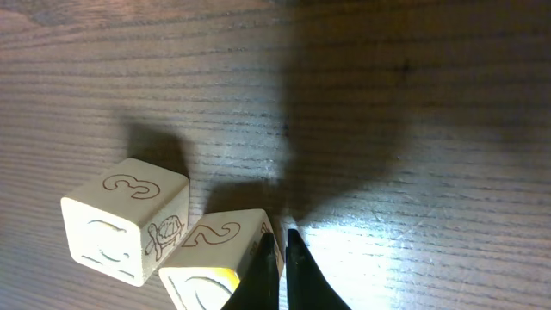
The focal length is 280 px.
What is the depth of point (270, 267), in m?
0.071
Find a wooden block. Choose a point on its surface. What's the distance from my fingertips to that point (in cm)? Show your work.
Where the fingertips would meet: at (272, 256), depth ≈ 9.5 cm
Wooden block: at (125, 211), depth ≈ 8.7 cm
Ahead = object depth − fingertip depth = 8.7 − 9.5 = -0.8 cm
Right of the fingertips ≈ -4.6 cm
Down from the fingertips ≈ -1.7 cm
Total distance = √(ahead² + right² + down²) = √((-0.8)² + (-4.6)² + (-1.7)²) = 5.0 cm
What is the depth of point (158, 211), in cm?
9.3
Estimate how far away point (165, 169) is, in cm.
11.0
